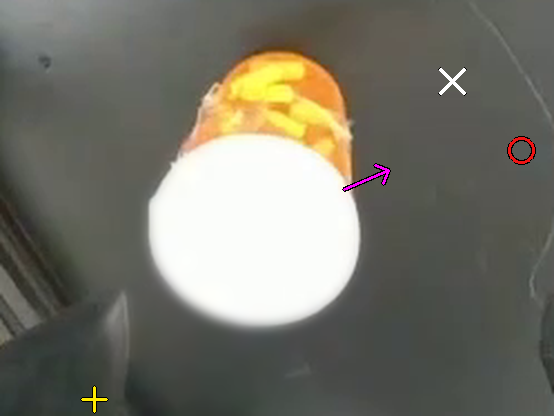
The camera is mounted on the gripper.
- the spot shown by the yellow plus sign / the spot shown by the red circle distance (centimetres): 15
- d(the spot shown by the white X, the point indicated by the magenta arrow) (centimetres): 3
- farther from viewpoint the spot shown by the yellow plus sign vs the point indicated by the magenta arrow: point indicated by the magenta arrow
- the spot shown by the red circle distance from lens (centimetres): 21
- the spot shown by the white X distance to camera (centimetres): 20
